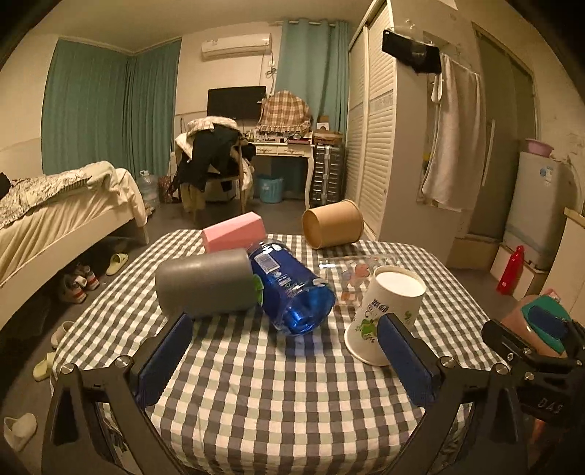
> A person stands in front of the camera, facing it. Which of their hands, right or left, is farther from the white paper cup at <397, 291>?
right
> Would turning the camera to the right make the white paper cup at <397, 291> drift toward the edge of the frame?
no
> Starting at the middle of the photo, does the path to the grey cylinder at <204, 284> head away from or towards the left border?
towards
